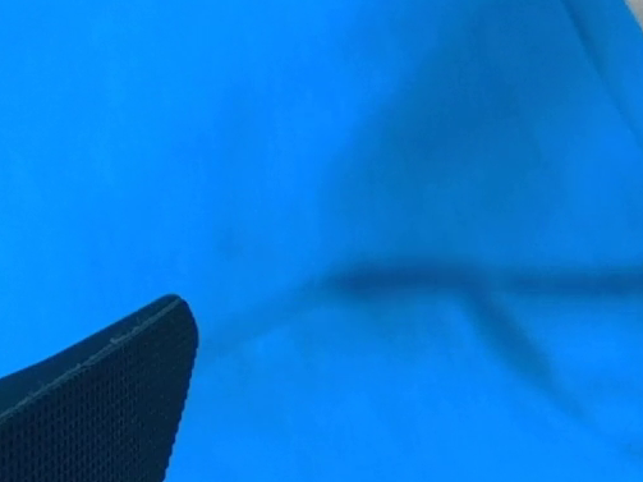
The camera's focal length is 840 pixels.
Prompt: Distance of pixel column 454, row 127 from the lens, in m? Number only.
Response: 0.197

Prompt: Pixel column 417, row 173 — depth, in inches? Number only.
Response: 7.9

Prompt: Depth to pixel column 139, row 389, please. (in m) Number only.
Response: 0.132

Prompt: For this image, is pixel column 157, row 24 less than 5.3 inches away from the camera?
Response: Nope

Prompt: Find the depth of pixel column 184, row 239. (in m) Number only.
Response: 0.218

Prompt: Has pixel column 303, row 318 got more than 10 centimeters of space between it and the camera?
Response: Yep

